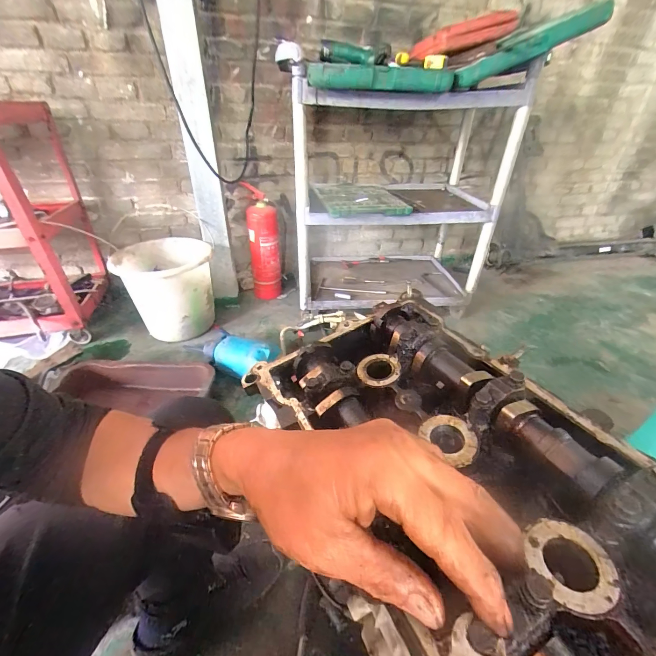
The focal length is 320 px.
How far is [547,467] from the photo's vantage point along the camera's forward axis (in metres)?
0.215

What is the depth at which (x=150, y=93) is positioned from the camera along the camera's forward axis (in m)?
1.057

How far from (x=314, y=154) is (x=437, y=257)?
71.9 centimetres

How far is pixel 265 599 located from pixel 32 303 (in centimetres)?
121.7

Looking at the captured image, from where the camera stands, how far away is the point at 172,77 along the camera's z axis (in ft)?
3.054

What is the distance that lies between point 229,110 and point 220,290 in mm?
682

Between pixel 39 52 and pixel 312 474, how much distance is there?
4.941ft

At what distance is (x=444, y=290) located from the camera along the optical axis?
1.293 meters

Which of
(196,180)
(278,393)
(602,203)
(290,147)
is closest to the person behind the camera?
(278,393)

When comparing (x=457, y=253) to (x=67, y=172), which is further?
(x=457, y=253)

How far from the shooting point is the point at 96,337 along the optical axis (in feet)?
3.906

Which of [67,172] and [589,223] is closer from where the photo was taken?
[67,172]

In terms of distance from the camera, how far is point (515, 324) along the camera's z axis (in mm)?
1314

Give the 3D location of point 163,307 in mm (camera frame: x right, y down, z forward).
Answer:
(-615, -78, 1194)

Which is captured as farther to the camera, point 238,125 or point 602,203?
point 602,203

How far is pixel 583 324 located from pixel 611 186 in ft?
3.332

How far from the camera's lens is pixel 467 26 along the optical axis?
74.8 centimetres

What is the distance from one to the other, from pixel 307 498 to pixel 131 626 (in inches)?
26.07

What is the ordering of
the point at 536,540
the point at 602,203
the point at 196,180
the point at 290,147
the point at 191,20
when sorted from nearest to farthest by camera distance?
1. the point at 536,540
2. the point at 191,20
3. the point at 196,180
4. the point at 290,147
5. the point at 602,203

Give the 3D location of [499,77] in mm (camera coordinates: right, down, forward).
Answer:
(443, -647, 827)

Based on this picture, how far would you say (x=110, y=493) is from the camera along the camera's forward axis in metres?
0.255

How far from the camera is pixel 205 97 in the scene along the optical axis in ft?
3.228

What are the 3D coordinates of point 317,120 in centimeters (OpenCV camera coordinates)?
(-4.2, -78.7, 121.2)
